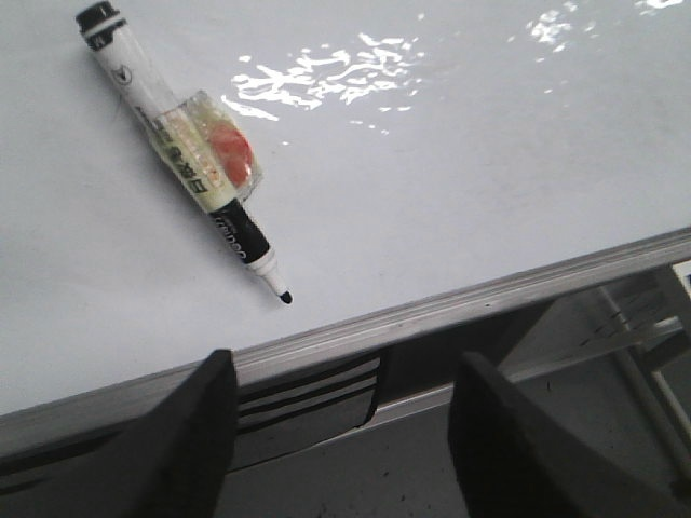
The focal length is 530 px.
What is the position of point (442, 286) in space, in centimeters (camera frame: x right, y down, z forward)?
(5.0, 2.6, 27.8)

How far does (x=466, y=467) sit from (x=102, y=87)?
0.605 feet

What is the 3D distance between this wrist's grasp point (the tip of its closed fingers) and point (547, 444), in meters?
0.048

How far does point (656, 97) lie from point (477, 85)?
4.08 inches

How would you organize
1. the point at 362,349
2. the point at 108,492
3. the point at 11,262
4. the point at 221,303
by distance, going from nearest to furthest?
the point at 108,492, the point at 11,262, the point at 221,303, the point at 362,349

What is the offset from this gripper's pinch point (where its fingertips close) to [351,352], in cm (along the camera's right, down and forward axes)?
(0.3, 2.5, 15.4)

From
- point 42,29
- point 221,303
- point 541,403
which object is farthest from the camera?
point 541,403

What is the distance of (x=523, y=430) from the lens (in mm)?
83

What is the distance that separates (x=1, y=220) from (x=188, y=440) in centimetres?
17.4

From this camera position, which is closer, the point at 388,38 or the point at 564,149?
the point at 388,38

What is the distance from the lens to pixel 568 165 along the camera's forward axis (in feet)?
0.903

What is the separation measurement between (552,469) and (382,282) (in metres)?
0.194

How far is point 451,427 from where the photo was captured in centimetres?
11.4

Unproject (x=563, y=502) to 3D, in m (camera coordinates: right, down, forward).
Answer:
(0.026, 0.032, 0.066)

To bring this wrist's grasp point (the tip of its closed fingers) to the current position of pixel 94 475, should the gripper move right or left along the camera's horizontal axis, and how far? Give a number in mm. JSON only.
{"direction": "left", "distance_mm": 31}

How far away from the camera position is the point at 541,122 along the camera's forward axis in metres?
0.261

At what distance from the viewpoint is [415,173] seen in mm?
251

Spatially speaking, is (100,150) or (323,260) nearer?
(100,150)

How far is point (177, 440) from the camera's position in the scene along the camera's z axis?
0.076 m

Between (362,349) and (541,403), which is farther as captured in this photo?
(541,403)

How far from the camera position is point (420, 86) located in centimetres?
23.7

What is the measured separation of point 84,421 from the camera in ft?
0.795

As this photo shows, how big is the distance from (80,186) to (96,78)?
0.043 m

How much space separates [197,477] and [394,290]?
0.190 m

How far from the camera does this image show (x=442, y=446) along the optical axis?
3.463ft

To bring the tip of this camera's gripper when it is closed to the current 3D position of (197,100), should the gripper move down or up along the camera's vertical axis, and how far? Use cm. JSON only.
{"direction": "up", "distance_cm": 8.4}

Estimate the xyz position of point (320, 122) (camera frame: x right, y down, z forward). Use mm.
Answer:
(-11, -50, 230)
